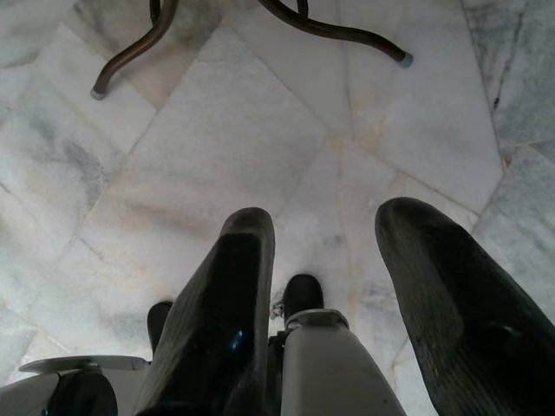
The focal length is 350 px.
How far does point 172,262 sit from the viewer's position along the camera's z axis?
68.6cm

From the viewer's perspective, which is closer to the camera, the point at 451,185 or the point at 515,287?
the point at 515,287

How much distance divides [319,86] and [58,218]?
592 millimetres

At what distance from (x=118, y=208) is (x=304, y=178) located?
37.7 centimetres

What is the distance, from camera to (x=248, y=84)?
0.72 m

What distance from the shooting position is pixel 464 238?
7.3cm

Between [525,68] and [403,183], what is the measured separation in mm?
340

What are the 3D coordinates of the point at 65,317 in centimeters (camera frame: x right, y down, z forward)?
(-41.3, 22.0, 69.0)

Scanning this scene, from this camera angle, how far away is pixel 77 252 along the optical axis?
701mm

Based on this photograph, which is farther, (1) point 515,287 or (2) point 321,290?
(2) point 321,290

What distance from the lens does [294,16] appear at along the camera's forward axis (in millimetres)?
572

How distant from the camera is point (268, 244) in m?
0.09

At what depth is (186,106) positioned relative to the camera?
2.367ft

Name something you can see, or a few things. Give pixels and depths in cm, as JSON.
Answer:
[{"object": "tiled floor", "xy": [259, 120], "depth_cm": 71.0}]

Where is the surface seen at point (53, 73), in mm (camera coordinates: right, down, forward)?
(-478, -284, 754)

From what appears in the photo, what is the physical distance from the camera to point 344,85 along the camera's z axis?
0.71 metres

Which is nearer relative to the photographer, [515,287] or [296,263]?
[515,287]

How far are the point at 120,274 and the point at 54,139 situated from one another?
317mm
